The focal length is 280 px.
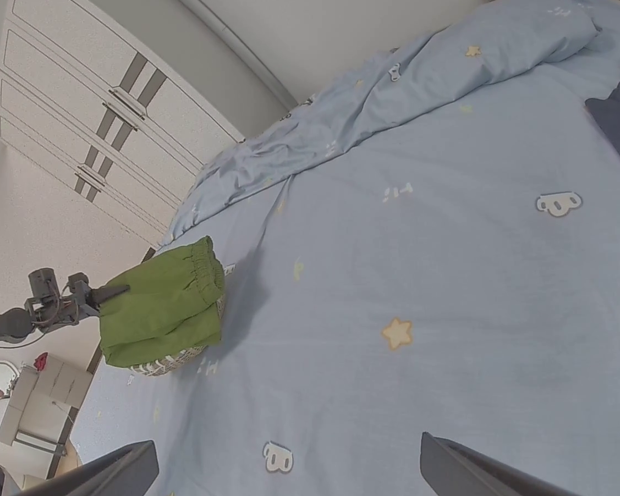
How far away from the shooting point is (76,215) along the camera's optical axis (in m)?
2.021

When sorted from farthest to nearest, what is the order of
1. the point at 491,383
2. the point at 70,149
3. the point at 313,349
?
the point at 70,149 > the point at 313,349 > the point at 491,383

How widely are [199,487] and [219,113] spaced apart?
1.408 metres

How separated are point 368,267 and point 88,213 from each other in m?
2.627

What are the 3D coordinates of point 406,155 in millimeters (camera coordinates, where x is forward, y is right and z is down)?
(495, 168, -164)

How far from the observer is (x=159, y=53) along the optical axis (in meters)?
1.074

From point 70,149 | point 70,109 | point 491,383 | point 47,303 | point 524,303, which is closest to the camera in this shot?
point 491,383

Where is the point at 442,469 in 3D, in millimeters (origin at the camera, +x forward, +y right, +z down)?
(68, 44, 66)

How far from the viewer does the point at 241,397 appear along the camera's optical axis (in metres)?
0.364

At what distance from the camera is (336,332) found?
34.4cm

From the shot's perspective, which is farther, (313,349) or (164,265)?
(164,265)

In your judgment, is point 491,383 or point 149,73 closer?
point 491,383

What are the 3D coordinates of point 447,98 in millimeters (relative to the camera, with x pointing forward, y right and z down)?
(522, 270, -300)

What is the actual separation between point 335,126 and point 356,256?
1.289ft

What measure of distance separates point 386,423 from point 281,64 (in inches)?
69.75

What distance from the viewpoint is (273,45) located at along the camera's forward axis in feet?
4.702

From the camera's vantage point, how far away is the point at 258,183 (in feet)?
2.771

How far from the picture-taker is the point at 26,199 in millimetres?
1744

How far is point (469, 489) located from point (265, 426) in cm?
31.4

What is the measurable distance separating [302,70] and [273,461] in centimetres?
177.3

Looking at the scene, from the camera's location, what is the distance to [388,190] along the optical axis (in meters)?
0.465

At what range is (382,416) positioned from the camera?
24.1 cm

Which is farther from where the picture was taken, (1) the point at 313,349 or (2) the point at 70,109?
(2) the point at 70,109
